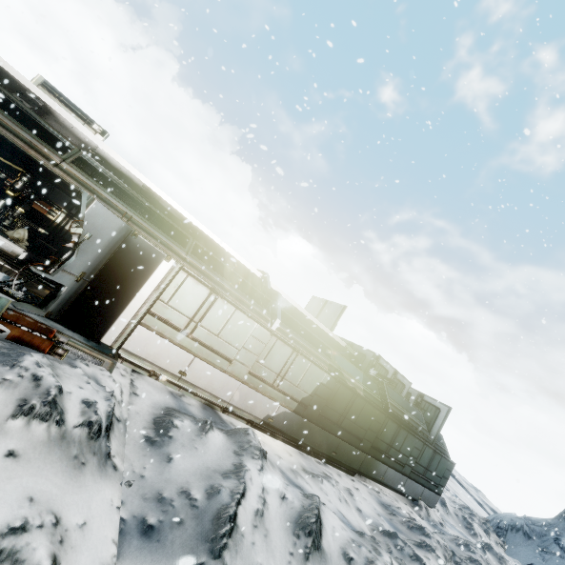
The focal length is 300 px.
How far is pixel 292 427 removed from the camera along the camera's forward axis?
10.9 meters

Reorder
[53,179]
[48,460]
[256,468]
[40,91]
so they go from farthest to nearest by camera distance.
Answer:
1. [53,179]
2. [40,91]
3. [256,468]
4. [48,460]

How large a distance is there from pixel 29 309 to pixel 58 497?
4.11 metres

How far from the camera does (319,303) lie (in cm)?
2103

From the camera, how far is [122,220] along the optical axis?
751cm

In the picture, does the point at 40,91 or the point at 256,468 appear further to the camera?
the point at 40,91

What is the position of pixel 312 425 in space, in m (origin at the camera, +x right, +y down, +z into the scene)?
(1.06, 5.20, 11.29)

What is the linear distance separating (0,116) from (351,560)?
1188cm

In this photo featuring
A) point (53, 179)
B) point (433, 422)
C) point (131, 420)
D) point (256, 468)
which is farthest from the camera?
point (433, 422)

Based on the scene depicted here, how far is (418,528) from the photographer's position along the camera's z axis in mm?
10908

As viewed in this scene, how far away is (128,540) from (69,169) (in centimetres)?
740

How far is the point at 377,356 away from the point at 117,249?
507 inches

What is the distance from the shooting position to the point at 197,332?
28.3 ft

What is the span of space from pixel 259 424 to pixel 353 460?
514 cm

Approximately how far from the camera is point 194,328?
8553 mm

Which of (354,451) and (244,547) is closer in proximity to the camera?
(244,547)

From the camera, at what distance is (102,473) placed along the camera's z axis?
463cm

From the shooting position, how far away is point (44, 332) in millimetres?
6087

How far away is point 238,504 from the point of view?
5462 millimetres

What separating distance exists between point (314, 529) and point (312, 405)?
194 inches

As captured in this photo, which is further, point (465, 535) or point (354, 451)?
point (465, 535)

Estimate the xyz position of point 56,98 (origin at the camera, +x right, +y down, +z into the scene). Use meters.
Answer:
(-8.16, -6.63, 10.63)

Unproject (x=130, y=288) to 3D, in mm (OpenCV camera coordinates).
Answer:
(-3895, 146, 7699)
